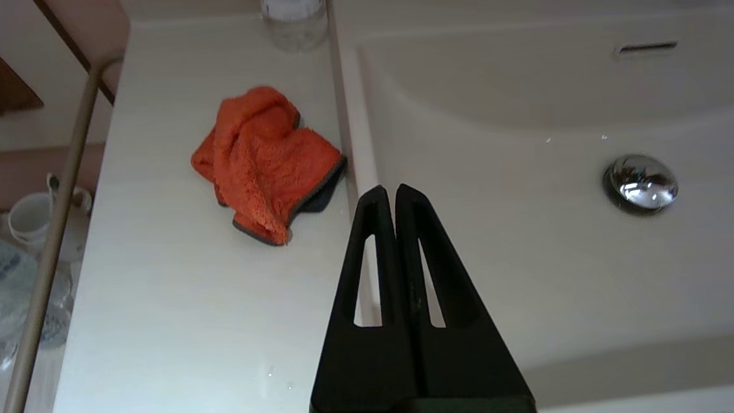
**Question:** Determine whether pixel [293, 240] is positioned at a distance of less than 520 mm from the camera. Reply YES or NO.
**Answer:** YES.

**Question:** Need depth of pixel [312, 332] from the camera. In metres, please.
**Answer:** The depth is 0.307 m.

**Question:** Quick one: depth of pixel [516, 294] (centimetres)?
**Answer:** The camera is 37.5 cm from pixel [516, 294].

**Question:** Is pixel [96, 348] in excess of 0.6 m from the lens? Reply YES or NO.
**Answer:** NO.

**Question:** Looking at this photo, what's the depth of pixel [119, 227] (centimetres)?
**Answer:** I'd estimate 34.7 cm.

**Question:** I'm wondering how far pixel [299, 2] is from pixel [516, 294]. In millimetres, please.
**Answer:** About 343 mm.

